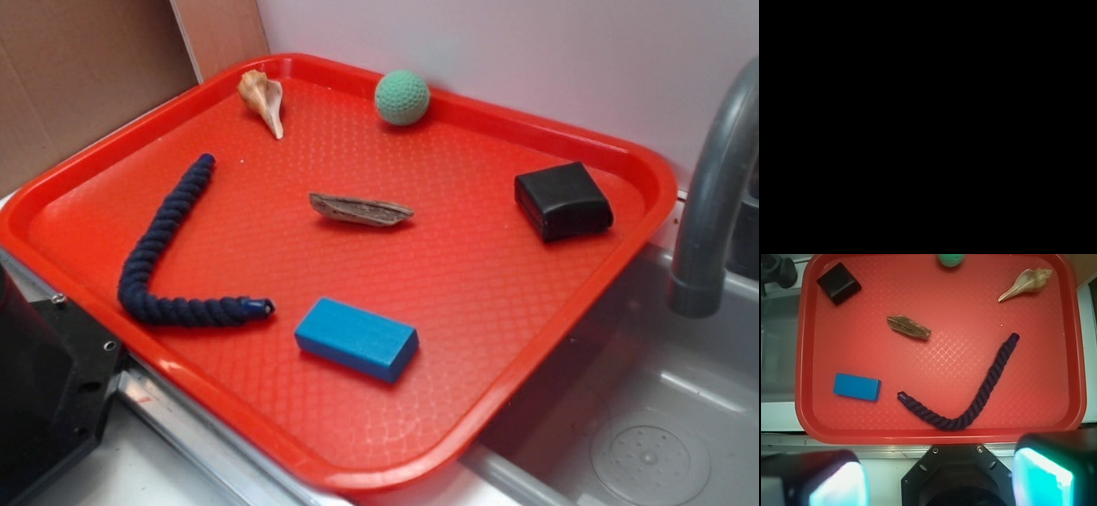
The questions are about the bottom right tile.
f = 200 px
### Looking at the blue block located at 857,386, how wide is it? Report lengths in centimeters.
3.2 centimeters

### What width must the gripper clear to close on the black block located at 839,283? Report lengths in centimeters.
4.7 centimeters

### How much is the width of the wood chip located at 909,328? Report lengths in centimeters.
2.4 centimeters

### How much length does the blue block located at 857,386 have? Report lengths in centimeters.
6.5 centimeters

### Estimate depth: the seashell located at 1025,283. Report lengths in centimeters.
30.3 centimeters

